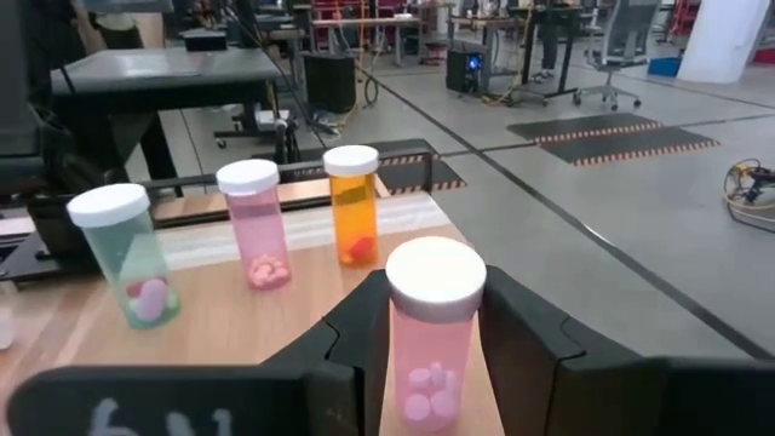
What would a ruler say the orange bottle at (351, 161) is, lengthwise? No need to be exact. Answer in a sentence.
My estimate is 65 millimetres.

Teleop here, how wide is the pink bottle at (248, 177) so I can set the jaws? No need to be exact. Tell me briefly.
Something like 23 millimetres.

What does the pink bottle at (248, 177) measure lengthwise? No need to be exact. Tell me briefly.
About 65 millimetres.

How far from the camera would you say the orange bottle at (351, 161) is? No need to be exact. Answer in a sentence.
The depth is 189 millimetres.

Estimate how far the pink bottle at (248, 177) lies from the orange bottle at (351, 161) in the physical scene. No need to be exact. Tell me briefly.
roughly 48 millimetres

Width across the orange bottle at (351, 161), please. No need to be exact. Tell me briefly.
Around 22 millimetres across.

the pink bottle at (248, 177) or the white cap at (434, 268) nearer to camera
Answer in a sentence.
Pretty sure it's the white cap.

